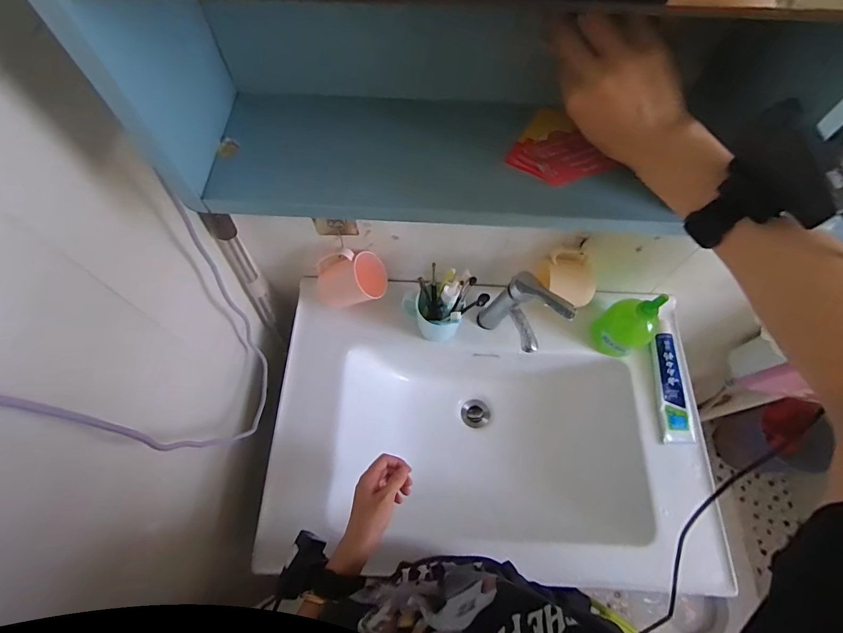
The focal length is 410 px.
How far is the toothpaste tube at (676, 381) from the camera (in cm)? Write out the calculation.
Endpoints: (661, 319), (680, 442)
Actual size: about 21.6 cm
Apparent size = sqrt((680 - 661)^2 + (442 - 319)^2) = 124 px
Depth = focal length * actual size / apparent size = 410 * 21.6 / 124 = 71.4 cm
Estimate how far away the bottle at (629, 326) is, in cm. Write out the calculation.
Endpoints: (590, 337), (669, 297)
Actual size: about 14.7 cm
Apparent size = sqrt((669 - 590)^2 + (337 - 297)^2) = 89 px
Depth = focal length * actual size / apparent size = 410 * 14.7 / 89 = 67.7 cm
